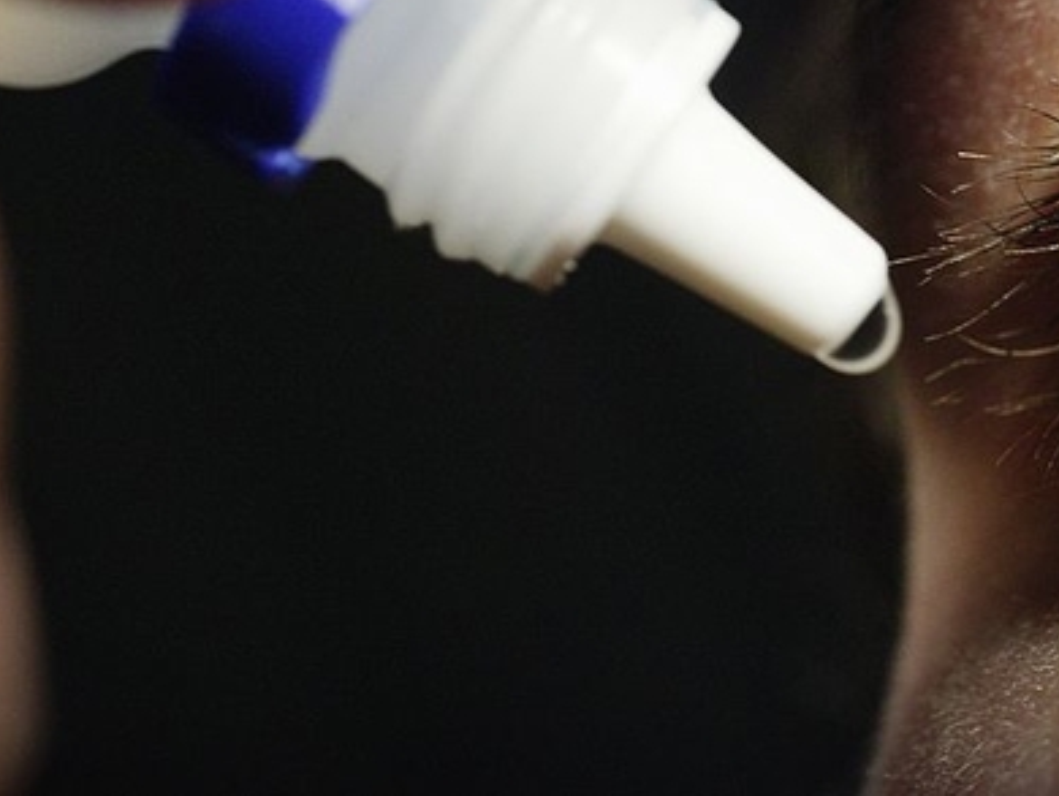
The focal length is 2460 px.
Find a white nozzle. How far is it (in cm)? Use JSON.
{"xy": [756, 240], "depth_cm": 10.3}
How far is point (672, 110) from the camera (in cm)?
9.9
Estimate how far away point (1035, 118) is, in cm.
14.0
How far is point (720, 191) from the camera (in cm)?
10.2
